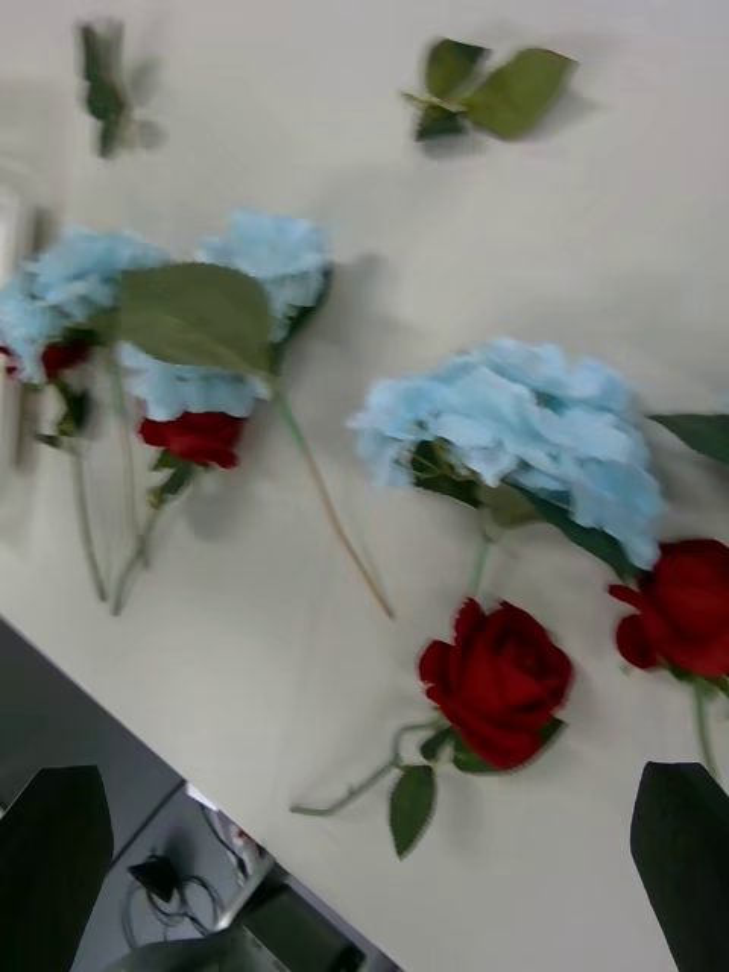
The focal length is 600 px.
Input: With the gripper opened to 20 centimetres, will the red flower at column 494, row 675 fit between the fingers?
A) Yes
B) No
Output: A
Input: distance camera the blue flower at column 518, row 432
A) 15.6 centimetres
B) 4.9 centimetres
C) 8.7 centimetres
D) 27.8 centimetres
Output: D
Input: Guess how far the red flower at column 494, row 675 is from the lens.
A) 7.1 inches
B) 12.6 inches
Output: B
